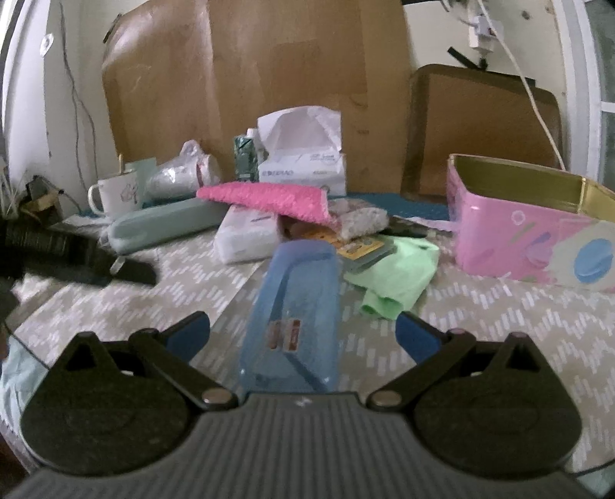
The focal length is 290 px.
**Question:** From the camera, how far is the spot at 487,210? Report lengths in cm. No need to be exact. Say it as you would aloud.
**Answer:** Eighteen centimetres

**Question:** Looking at this photo, what's the depth of the spot at 348,55? Report lengths in cm. No need to be exact. Say it as you would aloud.
**Answer:** Forty-two centimetres

**Question:** How far away does the spot at 351,70 sit from the point where this was shot? Report lengths in cm. No need to be exact. Say it as you would aloud.
**Answer:** Forty-four centimetres

**Question:** Who is nearer to the camera, the spot at 371,20 or the spot at 481,300?
**Answer:** The spot at 481,300

**Question:** how far the spot at 371,20 from the spot at 351,70
Report lengths in cm. No need to be exact. Say it as you would aloud.
**Answer:** Eleven centimetres

**Question:** Please determine how far apart the spot at 348,55 and the spot at 481,300 are. Report lengths in cm. No need to be exact. Say it as you would aloud.
**Answer:** Forty-six centimetres

**Question:** For this image, is the spot at 398,136 less than 100 centimetres away from the camera? Write 1 for yes and 0 for no.
**Answer:** 1

